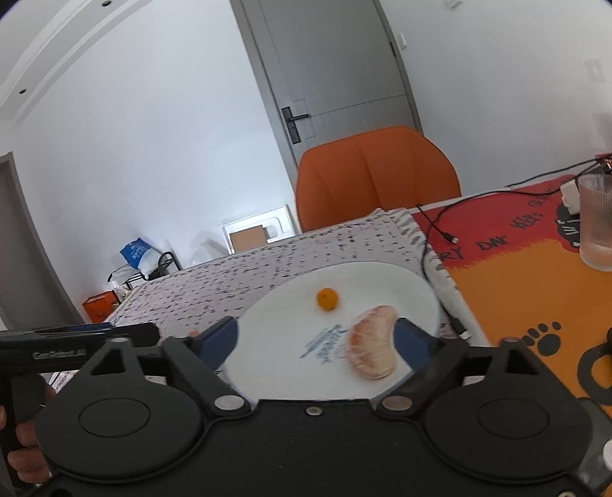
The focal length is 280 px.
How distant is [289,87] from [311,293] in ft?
5.15

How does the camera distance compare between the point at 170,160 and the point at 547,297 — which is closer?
the point at 547,297

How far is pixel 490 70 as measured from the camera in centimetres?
68.3

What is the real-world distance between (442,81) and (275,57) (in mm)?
980

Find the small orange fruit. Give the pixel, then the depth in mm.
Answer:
(327, 298), 313 mm

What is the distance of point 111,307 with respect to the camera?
6.526ft

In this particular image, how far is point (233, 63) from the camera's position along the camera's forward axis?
143.6cm

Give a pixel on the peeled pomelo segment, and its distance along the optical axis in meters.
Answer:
(371, 346), 0.233 meters

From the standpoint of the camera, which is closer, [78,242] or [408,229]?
[408,229]

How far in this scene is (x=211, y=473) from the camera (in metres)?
0.04

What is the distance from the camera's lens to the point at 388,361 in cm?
22.0

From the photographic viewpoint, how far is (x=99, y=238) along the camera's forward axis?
1926 mm

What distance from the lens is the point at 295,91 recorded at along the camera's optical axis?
1.52 m

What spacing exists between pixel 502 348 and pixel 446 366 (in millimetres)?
24

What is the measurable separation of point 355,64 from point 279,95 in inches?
19.67

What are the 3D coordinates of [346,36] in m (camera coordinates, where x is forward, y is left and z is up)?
(1.360, -0.194, 1.310)

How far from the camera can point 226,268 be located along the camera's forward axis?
553mm

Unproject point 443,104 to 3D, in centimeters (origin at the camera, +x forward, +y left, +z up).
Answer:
(116.3, -63.1, 73.1)

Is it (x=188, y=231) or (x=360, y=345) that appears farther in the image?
(x=188, y=231)

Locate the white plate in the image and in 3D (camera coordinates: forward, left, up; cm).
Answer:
(402, 275), at (28.8, -9.1, -2.4)
